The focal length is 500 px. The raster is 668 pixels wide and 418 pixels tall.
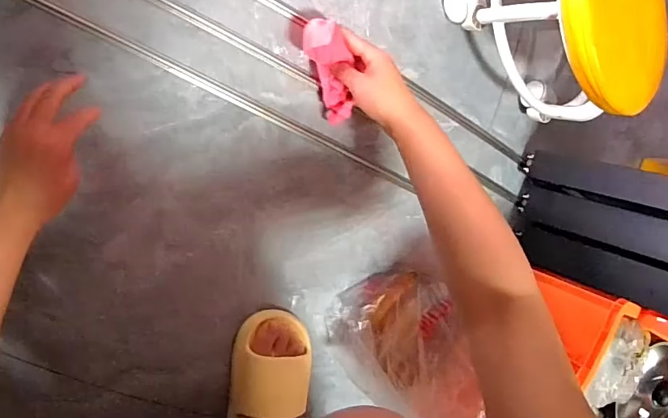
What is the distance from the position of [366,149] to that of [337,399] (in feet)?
1.247

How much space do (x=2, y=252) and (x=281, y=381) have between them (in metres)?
0.380

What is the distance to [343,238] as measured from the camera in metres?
0.652

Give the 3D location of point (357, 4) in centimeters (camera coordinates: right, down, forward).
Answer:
(3.4, -24.7, 57.5)

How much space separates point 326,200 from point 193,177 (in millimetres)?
172

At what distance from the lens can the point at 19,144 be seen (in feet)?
1.111

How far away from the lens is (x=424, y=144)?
18.65 inches

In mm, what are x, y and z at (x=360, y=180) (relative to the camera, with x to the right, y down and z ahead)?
(34, -36, 638)

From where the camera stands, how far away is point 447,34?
648 millimetres

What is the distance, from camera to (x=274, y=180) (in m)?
0.590

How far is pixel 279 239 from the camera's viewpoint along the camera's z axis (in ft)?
2.011

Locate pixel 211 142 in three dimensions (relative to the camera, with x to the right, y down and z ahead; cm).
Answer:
(-13.6, -7.4, 54.1)

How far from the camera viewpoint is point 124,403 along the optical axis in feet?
1.866

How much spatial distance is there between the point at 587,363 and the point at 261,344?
417mm

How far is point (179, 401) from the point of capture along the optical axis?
1.968ft

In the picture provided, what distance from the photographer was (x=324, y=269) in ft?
2.133
